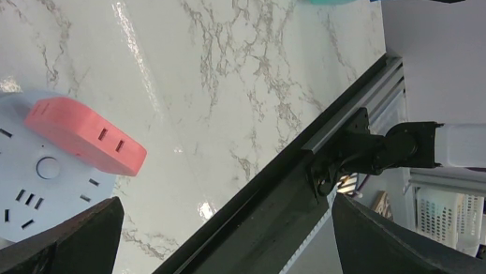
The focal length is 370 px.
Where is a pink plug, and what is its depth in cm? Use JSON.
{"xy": [84, 136], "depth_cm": 19.8}
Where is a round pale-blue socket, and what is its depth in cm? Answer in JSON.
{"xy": [5, 180], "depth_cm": 22.2}
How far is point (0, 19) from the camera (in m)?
0.24
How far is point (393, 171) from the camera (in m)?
0.79
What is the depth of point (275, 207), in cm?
48.6
